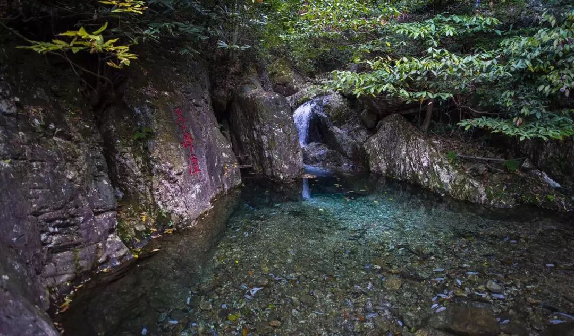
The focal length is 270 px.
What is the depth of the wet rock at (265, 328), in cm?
365.8
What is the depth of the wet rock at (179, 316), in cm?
383.0
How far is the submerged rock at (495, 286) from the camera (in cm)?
439.5
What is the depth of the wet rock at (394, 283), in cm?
455.1
